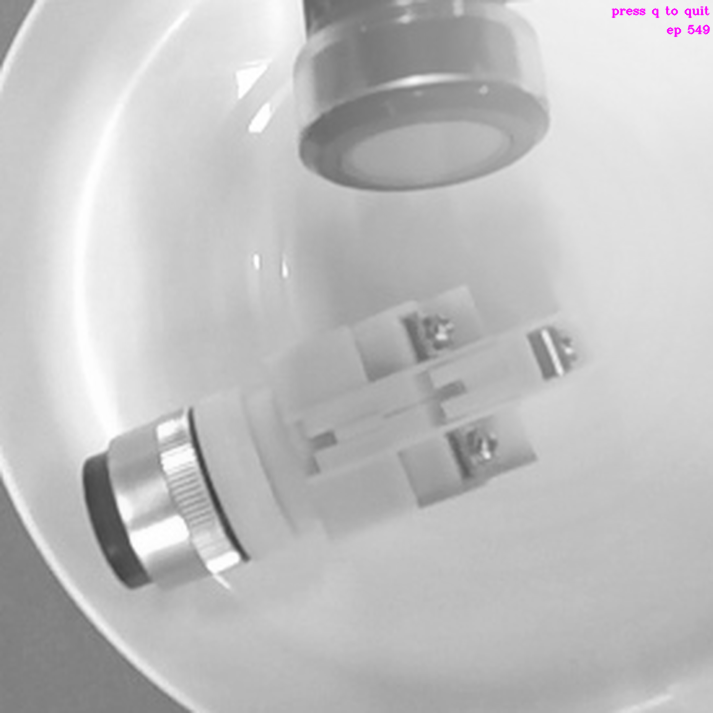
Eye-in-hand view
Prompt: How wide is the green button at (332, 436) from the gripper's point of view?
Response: about 2.8 cm

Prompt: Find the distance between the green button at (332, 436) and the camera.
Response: about 15.0 cm

